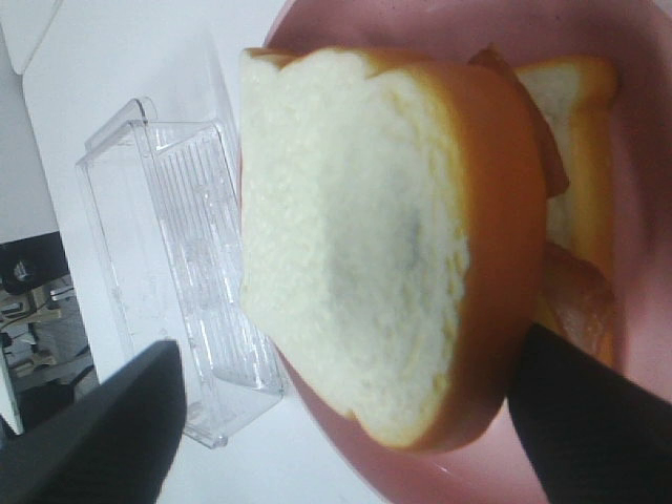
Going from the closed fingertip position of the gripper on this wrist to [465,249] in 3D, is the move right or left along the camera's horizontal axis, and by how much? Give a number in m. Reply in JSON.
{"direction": "right", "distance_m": 0.023}

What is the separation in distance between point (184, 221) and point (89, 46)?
19.1 centimetres

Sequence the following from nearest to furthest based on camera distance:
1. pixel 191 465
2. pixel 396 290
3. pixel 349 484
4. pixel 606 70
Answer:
pixel 396 290
pixel 606 70
pixel 349 484
pixel 191 465

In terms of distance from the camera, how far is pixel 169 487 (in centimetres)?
56.2

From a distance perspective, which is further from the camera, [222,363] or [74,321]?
[74,321]

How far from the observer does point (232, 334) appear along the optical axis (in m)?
0.355

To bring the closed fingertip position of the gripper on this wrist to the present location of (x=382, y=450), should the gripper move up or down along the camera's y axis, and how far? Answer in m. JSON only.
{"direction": "down", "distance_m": 0.062}

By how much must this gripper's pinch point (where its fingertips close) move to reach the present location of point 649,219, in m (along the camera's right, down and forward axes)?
(0.083, -0.035, 0.020)

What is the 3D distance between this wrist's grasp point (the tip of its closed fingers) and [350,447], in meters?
0.124

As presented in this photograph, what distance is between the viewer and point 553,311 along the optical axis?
0.460 feet

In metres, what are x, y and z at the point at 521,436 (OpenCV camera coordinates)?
(0.040, 0.044, 0.114)

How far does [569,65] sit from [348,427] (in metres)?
0.172

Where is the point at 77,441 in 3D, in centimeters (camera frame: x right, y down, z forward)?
(-3.8, 3.0, 7.7)

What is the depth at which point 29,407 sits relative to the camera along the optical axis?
2002 millimetres

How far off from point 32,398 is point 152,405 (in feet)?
7.548

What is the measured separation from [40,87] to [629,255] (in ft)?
2.052

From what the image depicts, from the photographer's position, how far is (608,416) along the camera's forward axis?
0.266ft

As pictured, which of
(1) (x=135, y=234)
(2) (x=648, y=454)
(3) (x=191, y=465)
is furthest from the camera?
(3) (x=191, y=465)

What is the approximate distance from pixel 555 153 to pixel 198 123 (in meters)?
0.241

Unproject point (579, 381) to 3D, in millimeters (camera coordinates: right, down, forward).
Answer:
(42, 26, 92)

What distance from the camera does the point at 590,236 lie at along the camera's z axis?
13.9 centimetres

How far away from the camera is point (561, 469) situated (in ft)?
0.318

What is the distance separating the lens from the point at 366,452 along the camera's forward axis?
0.227 m

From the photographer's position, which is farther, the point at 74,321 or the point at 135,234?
the point at 74,321

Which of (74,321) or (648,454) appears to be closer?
(648,454)

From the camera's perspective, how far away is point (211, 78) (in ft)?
1.001

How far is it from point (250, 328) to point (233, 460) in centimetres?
13.7
